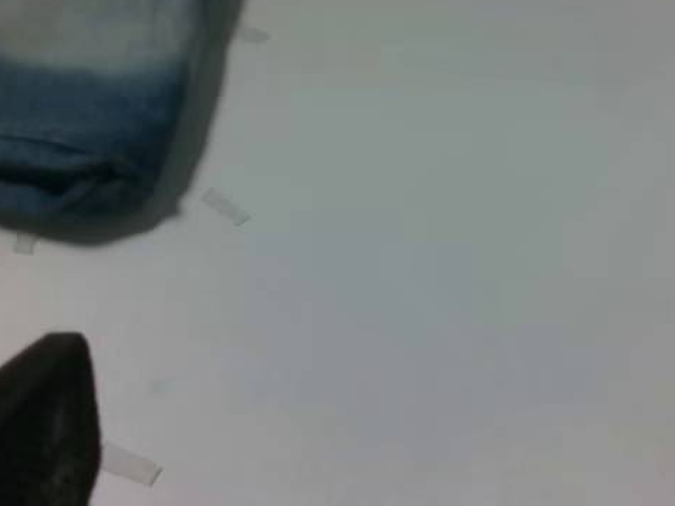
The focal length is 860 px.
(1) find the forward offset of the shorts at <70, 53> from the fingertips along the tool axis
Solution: Looks like 39.6 cm.
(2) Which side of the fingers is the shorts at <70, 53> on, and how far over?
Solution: About 17.2 cm left, I think.
